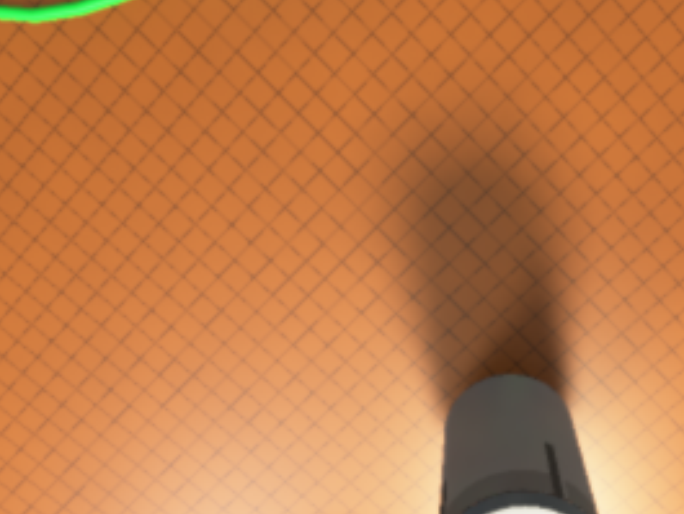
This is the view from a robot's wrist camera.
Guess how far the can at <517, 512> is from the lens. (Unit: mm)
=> 283 millimeters
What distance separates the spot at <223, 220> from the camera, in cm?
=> 40.2 centimeters
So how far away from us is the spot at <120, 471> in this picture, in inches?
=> 17.5 inches
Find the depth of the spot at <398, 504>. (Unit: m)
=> 0.425 meters
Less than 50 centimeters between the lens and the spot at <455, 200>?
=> Yes
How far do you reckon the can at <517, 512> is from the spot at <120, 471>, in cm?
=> 24.0 centimeters
